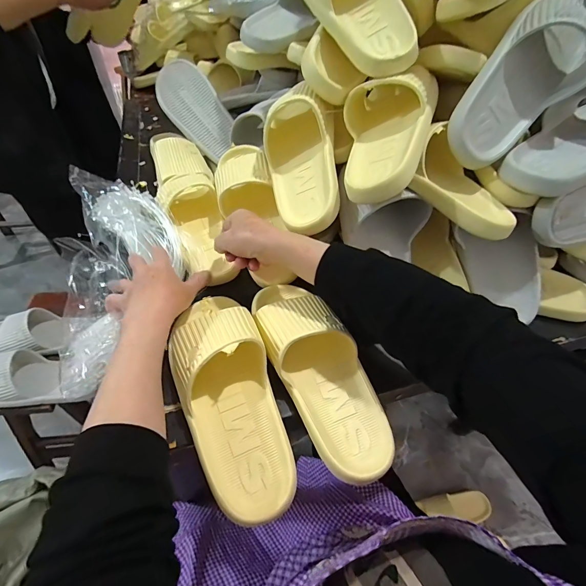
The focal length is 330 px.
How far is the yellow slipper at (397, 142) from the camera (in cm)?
41.2
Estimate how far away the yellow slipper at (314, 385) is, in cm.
37.3
